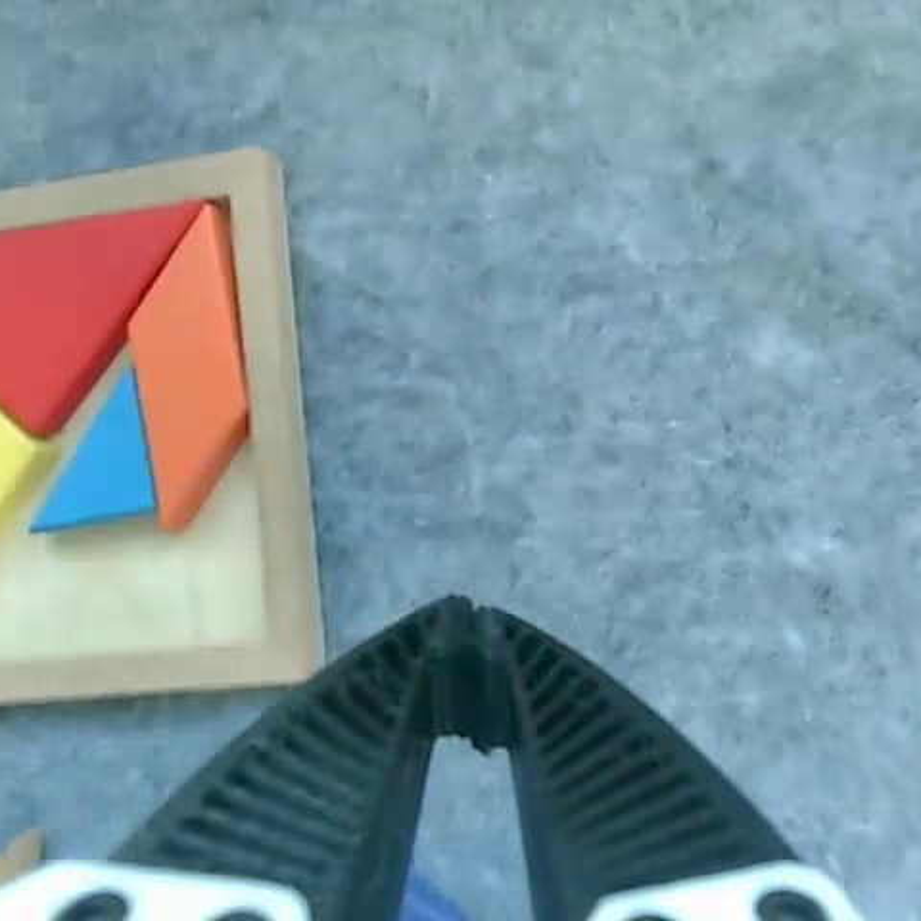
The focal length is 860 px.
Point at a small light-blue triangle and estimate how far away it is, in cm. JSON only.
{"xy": [104, 484], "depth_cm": 19.6}
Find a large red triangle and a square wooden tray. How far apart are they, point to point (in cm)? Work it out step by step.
Large red triangle: pixel (27, 307), depth ≈ 20.1 cm
Square wooden tray: pixel (137, 622), depth ≈ 20.2 cm
Gap across the image ≈ 7.7 cm
Depth gap = 20.2 - 20.1 = 0.1 cm
Distance = sqrt(gap across the image^2 + depth gap^2) = sqrt(7.7^2 + 0.1^2) = 7.7 cm
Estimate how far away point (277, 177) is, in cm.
19.8
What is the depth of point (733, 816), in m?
0.087
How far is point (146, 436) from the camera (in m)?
0.196
